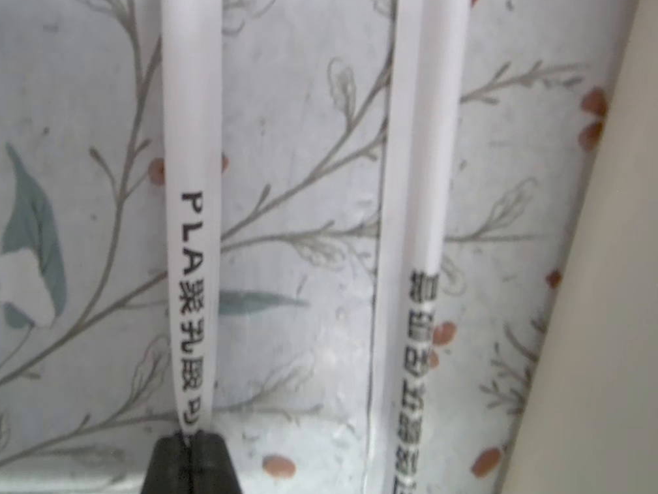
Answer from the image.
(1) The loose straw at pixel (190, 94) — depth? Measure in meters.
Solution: 0.072
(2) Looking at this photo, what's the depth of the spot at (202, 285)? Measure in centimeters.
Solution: 8.3
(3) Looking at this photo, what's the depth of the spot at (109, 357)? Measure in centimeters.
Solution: 8.2
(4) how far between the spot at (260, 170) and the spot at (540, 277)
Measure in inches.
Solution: 2.4
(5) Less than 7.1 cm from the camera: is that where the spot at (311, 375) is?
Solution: no
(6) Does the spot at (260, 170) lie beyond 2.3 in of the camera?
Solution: yes
